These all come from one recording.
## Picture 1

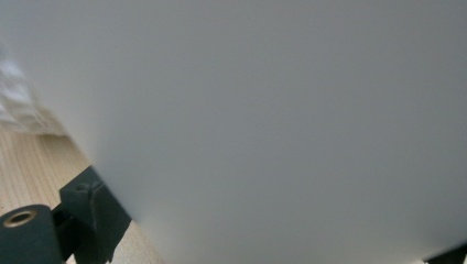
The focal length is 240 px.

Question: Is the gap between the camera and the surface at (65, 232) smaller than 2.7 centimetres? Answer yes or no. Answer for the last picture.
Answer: No.

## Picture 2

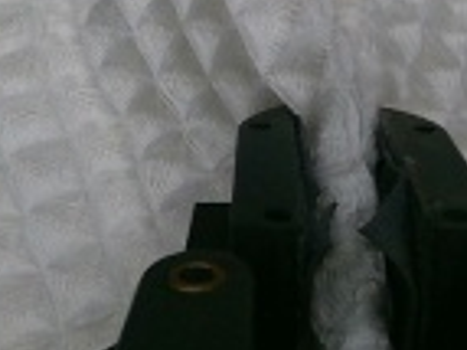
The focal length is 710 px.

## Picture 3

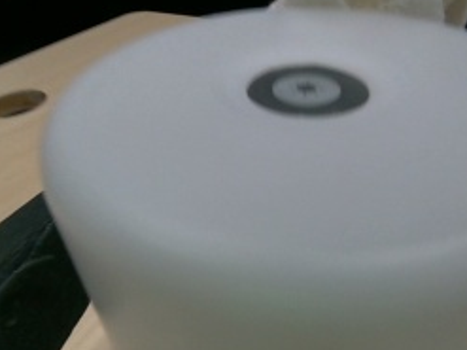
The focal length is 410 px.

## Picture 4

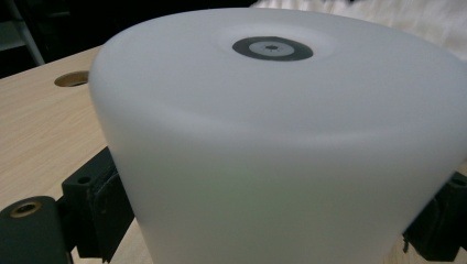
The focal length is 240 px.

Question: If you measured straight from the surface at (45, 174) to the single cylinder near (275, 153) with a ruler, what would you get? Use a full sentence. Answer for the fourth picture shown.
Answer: A straight line from the surface at (45, 174) to the single cylinder near (275, 153) would be 21.5 centimetres long.

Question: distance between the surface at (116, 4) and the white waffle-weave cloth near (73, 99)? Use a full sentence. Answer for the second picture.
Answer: distance from the surface at (116, 4) to the white waffle-weave cloth near (73, 99) is roughly 2.4 centimetres

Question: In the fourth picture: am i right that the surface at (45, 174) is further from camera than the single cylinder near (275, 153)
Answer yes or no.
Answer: Yes.

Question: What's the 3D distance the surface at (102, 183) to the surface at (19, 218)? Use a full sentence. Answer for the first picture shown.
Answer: In the real scene, the surface at (102, 183) and the surface at (19, 218) are separated by 2.1 centimetres, point to point.

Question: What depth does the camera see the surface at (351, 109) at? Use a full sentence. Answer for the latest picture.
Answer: The depth of the surface at (351, 109) is 3.5 centimetres.

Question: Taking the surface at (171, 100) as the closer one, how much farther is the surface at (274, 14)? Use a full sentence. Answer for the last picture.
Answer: Relative to the surface at (171, 100), the surface at (274, 14) is further back by 3.9 centimetres.

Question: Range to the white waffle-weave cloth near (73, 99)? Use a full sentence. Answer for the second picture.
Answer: From the look of it, the white waffle-weave cloth near (73, 99) is 16.1 centimetres from the camera.

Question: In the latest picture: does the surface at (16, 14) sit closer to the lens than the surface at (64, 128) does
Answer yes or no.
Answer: No.

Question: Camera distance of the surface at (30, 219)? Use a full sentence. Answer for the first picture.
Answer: The distance from the camera to the surface at (30, 219) comes out to 6.1 centimetres.

